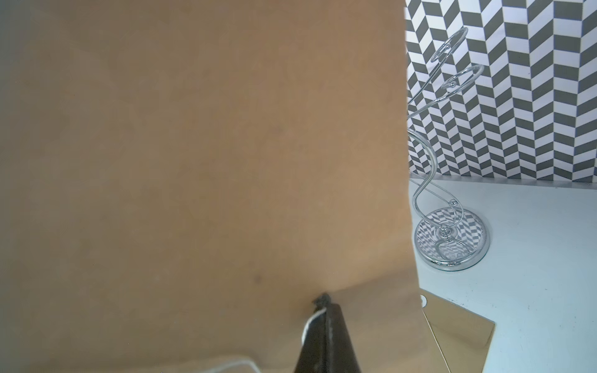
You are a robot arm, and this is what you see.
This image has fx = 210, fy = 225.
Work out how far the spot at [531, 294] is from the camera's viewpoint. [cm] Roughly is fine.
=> 33cm
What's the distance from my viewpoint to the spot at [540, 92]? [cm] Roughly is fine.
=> 33cm
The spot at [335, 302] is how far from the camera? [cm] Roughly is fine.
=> 9cm
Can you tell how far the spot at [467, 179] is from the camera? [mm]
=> 532mm
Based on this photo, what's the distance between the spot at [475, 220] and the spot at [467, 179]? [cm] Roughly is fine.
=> 13cm
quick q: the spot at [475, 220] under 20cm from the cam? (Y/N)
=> N
